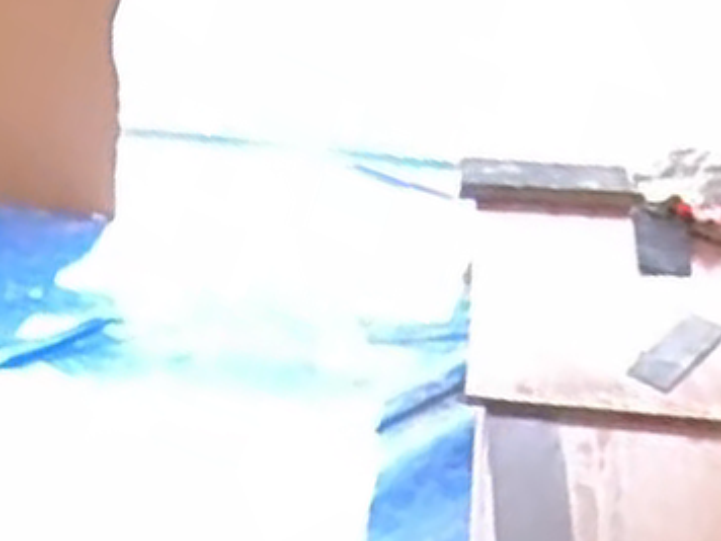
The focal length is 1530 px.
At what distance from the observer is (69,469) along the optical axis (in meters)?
2.113

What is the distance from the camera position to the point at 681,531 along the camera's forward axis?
1.197m

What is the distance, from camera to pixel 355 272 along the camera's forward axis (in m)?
2.529

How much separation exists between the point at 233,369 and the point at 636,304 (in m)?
0.977

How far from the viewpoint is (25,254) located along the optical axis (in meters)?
2.469

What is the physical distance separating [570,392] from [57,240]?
1.372 m

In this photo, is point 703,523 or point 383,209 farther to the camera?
point 383,209

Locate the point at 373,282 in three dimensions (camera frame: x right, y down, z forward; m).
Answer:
(0.021, 0.020, 2.514)

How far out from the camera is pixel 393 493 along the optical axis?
2086mm

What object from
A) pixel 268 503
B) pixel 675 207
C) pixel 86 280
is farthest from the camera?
pixel 86 280

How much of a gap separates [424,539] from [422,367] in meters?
0.379

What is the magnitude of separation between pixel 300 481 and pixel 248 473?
0.074 metres

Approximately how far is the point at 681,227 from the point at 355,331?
957 millimetres

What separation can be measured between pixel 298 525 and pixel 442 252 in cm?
70.4

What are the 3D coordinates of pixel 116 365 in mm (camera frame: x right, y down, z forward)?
(-358, 140, 2237)

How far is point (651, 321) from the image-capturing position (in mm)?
1393

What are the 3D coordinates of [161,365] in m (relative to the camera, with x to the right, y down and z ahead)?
(-0.293, 0.140, 2.245)

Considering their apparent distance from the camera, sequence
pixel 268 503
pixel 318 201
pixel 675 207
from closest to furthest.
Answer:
1. pixel 675 207
2. pixel 268 503
3. pixel 318 201

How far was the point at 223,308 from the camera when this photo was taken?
239.7cm

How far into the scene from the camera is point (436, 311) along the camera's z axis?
246.5 centimetres

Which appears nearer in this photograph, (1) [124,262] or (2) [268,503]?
(2) [268,503]

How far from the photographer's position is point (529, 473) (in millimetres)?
1240

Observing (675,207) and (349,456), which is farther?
(349,456)
